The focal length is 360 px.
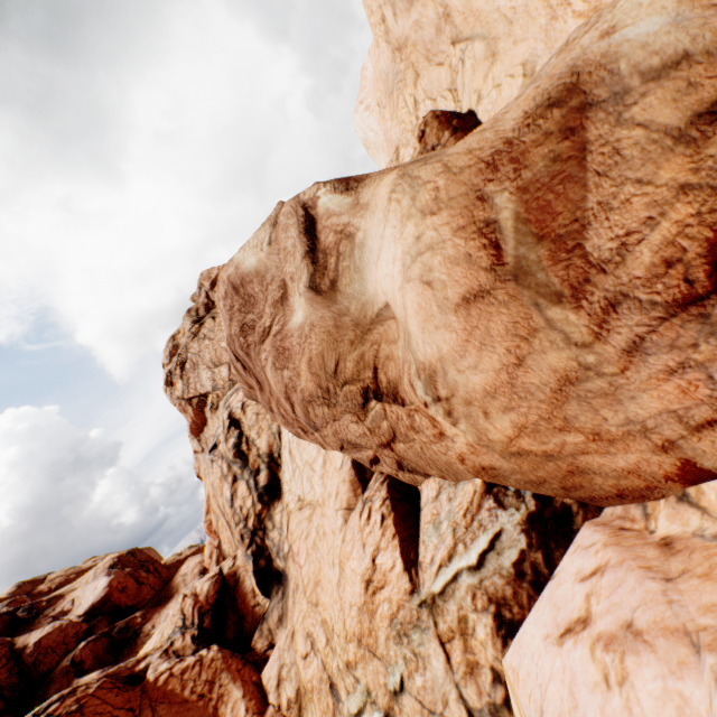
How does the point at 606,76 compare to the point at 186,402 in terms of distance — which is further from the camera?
the point at 186,402

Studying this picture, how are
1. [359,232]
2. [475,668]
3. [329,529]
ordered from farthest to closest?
1. [329,529]
2. [359,232]
3. [475,668]

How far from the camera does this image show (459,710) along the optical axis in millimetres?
6453

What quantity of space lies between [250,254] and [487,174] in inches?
341

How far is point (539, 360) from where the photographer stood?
18.1 ft

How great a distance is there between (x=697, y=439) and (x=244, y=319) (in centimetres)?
1254

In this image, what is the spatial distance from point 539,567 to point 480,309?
4920 mm

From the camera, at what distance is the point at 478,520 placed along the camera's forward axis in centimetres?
736

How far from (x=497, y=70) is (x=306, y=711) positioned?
17.4 metres

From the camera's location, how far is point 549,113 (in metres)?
5.71

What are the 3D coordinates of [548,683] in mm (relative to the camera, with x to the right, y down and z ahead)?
(2663, 4564, 5027)

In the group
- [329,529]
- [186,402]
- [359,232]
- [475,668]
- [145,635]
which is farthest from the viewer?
[145,635]

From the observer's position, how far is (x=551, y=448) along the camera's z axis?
20.2 ft

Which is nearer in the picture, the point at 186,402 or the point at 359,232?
the point at 359,232

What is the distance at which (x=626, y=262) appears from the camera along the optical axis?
191 inches

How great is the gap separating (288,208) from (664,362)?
9.09 meters

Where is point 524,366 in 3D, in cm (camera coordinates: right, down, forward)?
(264, 13, 569)

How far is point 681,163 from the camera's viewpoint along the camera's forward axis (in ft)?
15.8

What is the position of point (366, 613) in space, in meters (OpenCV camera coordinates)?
(0.20, 5.92, 8.32)

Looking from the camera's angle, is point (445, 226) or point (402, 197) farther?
point (402, 197)

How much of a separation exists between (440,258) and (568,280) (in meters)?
1.95

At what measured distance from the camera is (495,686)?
6230 millimetres

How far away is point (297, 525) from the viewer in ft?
42.1
